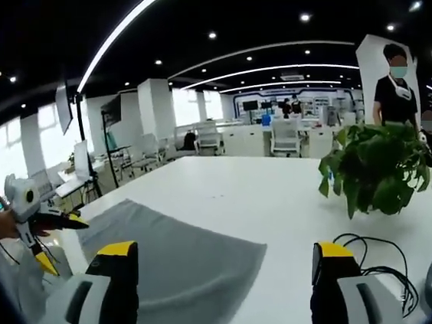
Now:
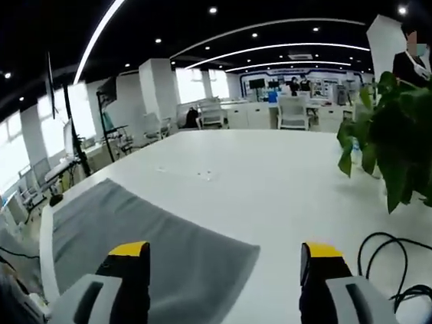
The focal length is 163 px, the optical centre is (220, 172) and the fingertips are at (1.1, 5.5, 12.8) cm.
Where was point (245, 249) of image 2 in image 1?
[253, 248]
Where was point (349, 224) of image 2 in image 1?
[325, 229]
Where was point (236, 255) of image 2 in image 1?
[245, 253]
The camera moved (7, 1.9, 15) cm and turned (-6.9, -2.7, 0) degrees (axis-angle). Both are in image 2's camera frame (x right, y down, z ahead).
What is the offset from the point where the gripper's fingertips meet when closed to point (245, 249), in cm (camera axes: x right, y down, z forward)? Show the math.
Match in image 1: (253, 248)
Lens distortion: too large to triangulate
Estimated depth ≈ 23.6 cm
Right of the camera ≈ 3.9 cm
Down from the camera ≈ 12.3 cm
From the fingertips = (right, down, depth) − fingertips = (3.9, 12.3, 23.6) − (1.1, 5.5, 12.8) = (2.8, 6.8, 10.8) cm
Is that point where the fingertips would close? no
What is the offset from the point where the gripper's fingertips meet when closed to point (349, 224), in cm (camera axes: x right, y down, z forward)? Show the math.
Match in image 1: (325, 229)
Lens distortion: too large to triangulate
Estimated depth ≈ 22.0 cm
Right of the camera ≈ 24.1 cm
Down from the camera ≈ 9.7 cm
From the fingertips = (right, down, depth) − fingertips = (24.1, 9.7, 22.0) − (1.1, 5.5, 12.8) = (23.0, 4.2, 9.2) cm
Is that point where the fingertips would close? no
